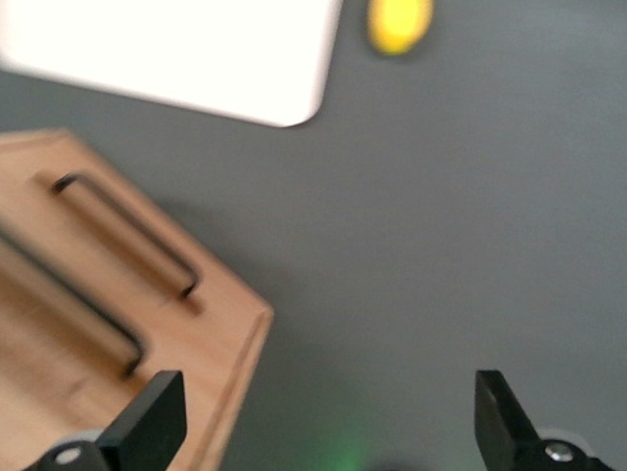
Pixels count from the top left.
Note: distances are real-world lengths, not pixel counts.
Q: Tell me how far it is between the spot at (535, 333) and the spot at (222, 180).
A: 45.6 cm
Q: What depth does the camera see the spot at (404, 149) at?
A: 58.8 cm
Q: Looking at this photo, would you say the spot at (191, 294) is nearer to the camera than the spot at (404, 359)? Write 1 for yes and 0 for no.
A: 1
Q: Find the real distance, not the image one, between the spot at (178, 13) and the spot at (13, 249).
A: 32.7 cm
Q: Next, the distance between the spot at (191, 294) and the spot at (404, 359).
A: 30.3 cm
